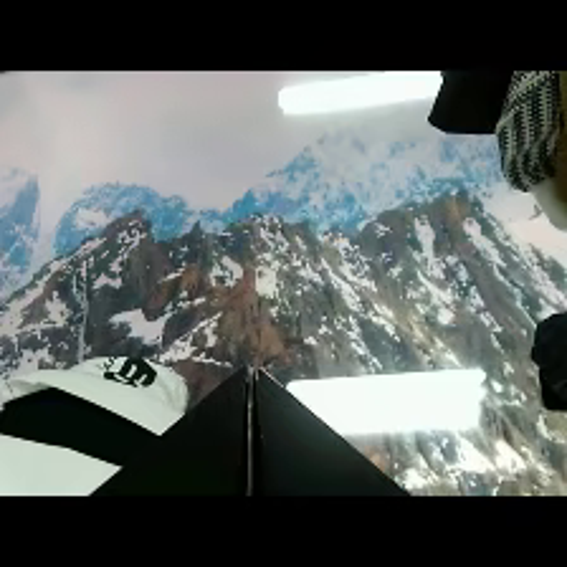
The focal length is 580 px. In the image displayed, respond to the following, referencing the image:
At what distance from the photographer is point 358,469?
15.0 centimetres
